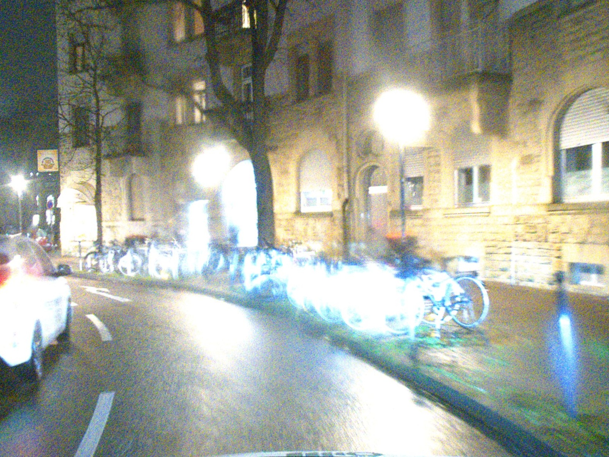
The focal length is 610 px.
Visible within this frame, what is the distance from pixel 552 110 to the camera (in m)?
12.2

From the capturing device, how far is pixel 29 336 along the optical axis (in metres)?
5.80

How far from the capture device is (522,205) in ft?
42.6

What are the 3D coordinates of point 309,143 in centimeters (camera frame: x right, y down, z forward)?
(17, -269, 2038)

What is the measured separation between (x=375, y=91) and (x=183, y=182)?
11354 millimetres

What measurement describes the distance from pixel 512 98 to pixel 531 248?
3.19 metres

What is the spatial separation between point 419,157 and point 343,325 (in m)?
8.59

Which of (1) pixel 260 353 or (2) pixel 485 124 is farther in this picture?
(2) pixel 485 124

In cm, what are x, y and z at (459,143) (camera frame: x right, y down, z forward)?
(386, -201, 1531)

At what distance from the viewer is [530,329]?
27.0 feet

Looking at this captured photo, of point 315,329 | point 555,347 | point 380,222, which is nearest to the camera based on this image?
point 555,347

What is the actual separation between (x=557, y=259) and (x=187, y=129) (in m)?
17.4

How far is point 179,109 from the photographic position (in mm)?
26699

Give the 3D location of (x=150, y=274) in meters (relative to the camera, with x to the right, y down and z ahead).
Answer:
(-4.53, 1.28, 18.13)

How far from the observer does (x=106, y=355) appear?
7508mm

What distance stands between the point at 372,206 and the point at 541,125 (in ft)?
22.2

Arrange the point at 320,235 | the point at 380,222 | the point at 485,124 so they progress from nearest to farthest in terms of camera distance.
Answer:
the point at 485,124 < the point at 380,222 < the point at 320,235

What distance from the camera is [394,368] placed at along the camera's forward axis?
6.90 m

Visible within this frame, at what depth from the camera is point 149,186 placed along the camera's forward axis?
90.2ft

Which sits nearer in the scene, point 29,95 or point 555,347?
point 555,347

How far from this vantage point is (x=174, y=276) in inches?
701

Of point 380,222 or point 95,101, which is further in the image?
point 95,101

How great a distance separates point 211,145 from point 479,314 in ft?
58.1
